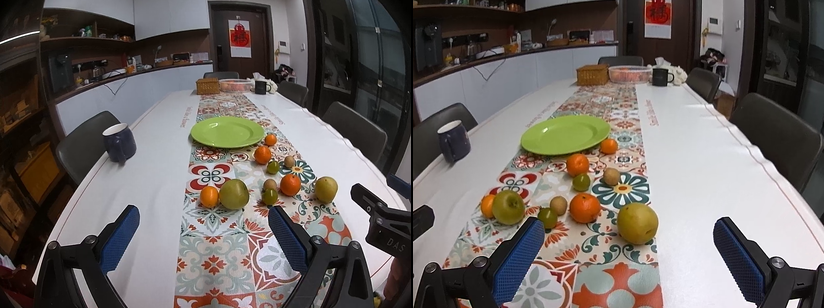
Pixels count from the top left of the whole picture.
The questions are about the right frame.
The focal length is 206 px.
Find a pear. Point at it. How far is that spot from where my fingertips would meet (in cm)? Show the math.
Where the fingertips would meet: pixel (630, 213), depth ~ 12.9 cm
Pear: pixel (638, 223), depth ~ 21.7 cm
Forward = object depth - fingertip depth = 21.7 - 12.9 = 8.8 cm
Right of the fingertips ~ 0.8 cm
Down from the fingertips ~ 3.6 cm
Straight-line distance = sqrt(forward**2 + right**2 + down**2) = sqrt(8.8**2 + 0.8**2 + 3.6**2) = 9.5 cm
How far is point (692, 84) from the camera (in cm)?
103.8
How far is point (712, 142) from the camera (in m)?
0.477
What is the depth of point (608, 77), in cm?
114.0
